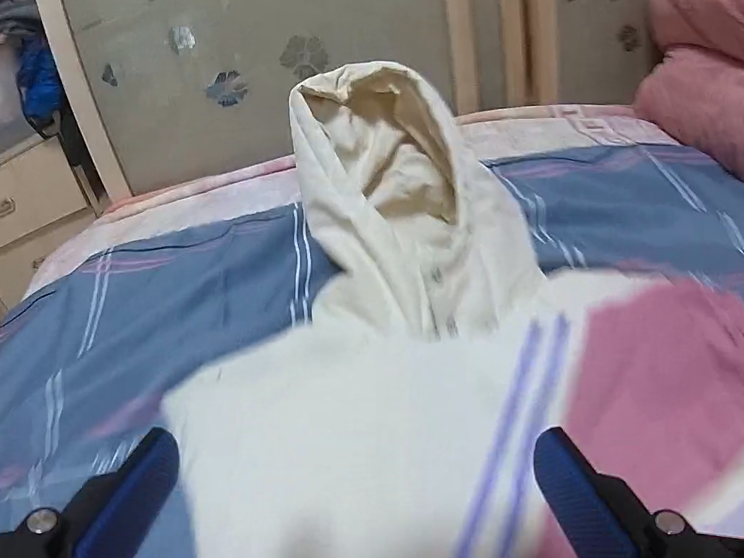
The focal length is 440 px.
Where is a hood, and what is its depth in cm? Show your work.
Pixel: (390, 189)
Edges: (304, 213), (502, 186)
Size in pixels = √((502 − 304)² + (213 − 186)²) = 200 px
Physical size ≈ 19.4 cm
Depth = focal length × physical size / size in pixels = 440 × 19.4 / 200 = 42.7 cm
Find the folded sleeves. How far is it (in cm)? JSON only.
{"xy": [424, 459], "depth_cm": 23.7}
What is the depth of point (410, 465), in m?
0.23
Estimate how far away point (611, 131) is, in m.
0.71
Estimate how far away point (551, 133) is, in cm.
73.0
